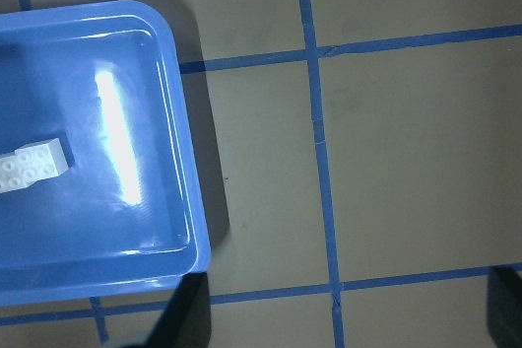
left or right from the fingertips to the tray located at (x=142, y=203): left
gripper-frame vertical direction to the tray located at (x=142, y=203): down
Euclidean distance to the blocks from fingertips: 36.5cm
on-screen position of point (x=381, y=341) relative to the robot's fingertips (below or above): below
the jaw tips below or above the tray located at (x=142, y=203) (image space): below
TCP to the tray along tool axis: 27.8cm
